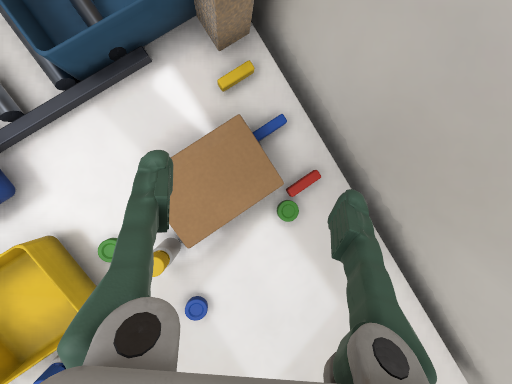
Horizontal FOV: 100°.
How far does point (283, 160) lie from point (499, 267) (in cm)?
24.5

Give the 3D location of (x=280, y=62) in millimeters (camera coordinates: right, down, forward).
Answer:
(37, -197, 327)

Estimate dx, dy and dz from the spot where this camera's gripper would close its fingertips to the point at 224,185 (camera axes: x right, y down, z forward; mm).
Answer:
(-38, -6, 117)

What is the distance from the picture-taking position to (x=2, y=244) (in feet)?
0.879

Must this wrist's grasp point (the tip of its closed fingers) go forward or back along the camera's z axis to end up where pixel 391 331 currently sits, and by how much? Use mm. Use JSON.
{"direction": "back", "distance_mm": 72}

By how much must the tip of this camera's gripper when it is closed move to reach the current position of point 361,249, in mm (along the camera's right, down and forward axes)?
(47, 27, -38)

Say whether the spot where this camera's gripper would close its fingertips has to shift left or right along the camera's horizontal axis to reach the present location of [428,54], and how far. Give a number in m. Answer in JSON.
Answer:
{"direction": "right", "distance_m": 0.120}

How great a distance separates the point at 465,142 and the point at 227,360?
0.377 metres

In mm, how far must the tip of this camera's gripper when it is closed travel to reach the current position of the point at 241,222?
175

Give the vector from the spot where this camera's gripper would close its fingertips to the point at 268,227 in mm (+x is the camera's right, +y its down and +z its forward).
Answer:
(17, 52, 173)

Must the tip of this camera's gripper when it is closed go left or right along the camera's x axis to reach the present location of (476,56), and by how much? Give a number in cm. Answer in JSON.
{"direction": "right", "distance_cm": 13.1}

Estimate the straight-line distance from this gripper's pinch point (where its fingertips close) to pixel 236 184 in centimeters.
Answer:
12.1

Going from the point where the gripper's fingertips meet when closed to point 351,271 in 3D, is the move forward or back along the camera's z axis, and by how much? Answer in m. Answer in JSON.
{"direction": "back", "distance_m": 0.037}

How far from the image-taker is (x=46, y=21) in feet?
0.840

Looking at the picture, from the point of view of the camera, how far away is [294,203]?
0.984ft

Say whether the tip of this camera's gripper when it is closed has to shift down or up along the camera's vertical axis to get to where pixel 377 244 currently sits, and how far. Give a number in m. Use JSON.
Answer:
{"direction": "down", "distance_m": 0.026}

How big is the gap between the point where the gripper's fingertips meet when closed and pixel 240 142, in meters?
0.131

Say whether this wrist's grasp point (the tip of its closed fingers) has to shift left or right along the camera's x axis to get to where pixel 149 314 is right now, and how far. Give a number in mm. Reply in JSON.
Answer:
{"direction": "left", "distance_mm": 26}

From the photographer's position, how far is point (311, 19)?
22.4cm

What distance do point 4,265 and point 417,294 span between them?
2.026 feet
